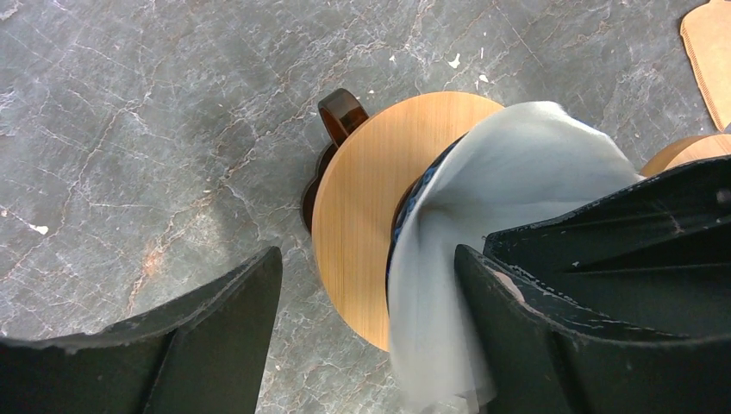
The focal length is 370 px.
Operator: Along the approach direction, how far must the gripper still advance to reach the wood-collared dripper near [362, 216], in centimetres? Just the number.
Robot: 1.5
